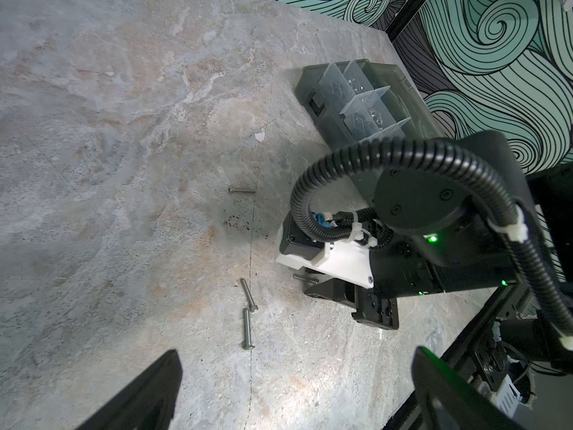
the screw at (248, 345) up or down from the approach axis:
down
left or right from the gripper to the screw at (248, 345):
left
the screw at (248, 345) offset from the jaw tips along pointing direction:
106 millimeters
